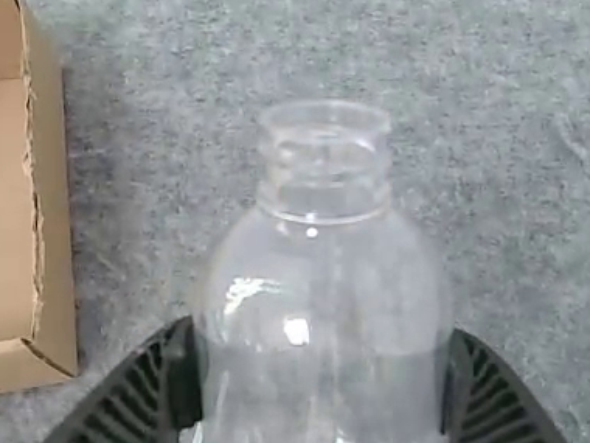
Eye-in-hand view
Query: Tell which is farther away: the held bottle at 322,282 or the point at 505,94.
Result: point at 505,94
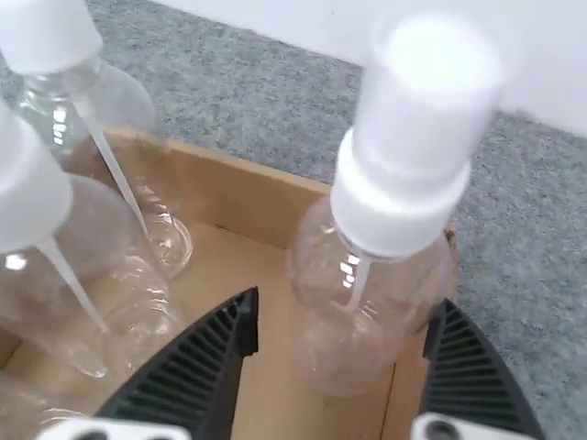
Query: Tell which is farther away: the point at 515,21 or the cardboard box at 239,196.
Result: point at 515,21
